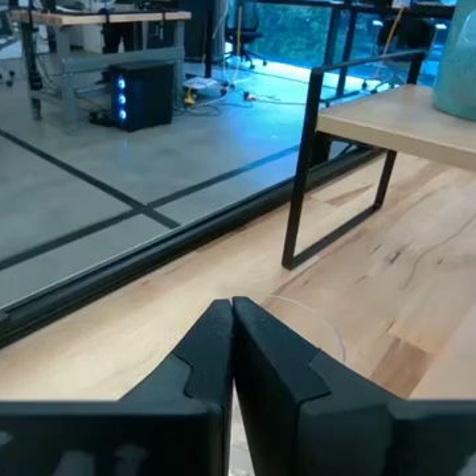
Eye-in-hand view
**Is the separation between the handle and the tool tip below 0.6 m?**
yes

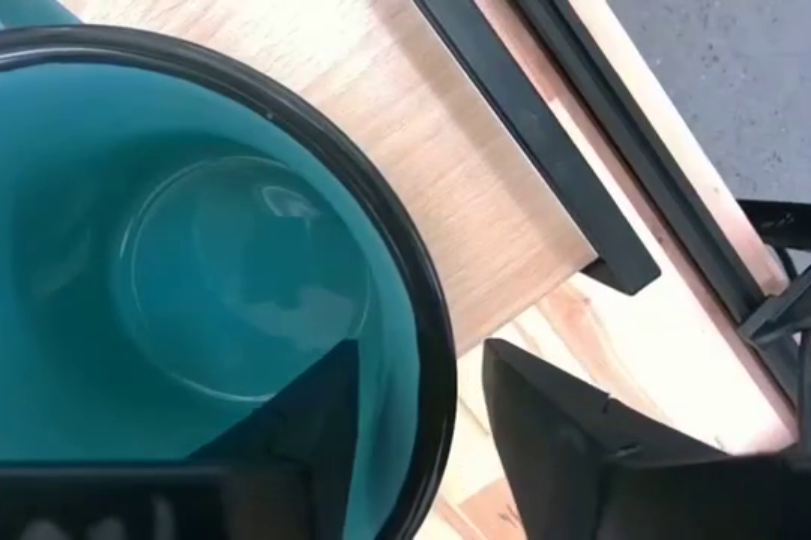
**Is the separation between the large teal mug and the tool tip below 0.05 m?**
no

